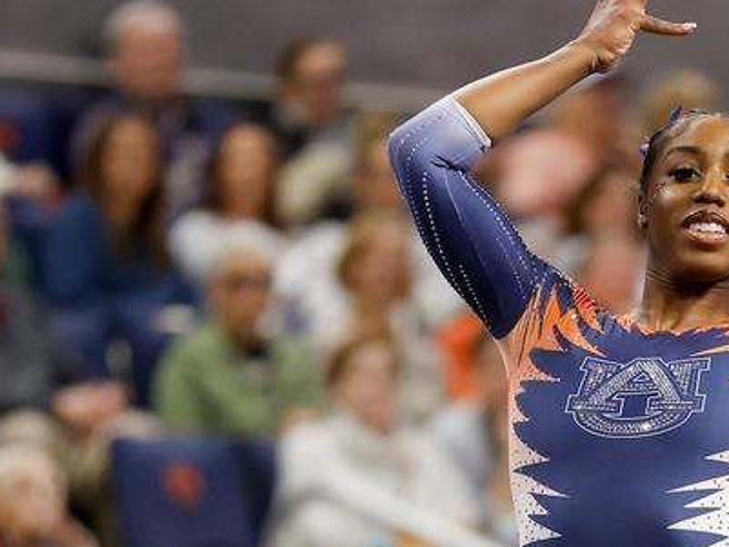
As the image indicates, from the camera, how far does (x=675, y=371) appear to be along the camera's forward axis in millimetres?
8055

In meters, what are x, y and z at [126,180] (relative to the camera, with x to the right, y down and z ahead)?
(-0.76, -0.30, 18.07)

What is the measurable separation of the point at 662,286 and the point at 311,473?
7468 millimetres

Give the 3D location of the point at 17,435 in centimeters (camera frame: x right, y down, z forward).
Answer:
(-96, 45, 1563)

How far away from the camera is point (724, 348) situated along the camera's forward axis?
8.12 meters

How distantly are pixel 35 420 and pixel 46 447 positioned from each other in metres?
0.14

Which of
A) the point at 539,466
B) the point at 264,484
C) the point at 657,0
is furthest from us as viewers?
the point at 657,0

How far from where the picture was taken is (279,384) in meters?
16.9

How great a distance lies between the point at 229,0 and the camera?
838 inches

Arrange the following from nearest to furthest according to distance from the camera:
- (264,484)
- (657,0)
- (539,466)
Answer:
(539,466) < (264,484) < (657,0)

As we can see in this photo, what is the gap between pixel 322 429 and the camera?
53.6 feet

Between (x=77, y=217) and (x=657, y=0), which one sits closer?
(x=77, y=217)

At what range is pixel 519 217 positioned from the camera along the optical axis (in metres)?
19.4

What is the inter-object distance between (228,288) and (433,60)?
5357mm

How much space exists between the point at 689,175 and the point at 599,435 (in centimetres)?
44

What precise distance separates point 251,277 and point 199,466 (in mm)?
998

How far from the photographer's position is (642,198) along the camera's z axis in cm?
844

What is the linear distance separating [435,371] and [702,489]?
9.94m

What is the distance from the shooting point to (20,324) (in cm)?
1652

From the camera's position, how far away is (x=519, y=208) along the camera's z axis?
63.7ft

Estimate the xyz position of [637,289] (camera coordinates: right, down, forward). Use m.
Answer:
(0.87, 0.05, 17.89)

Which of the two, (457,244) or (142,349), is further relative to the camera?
(142,349)
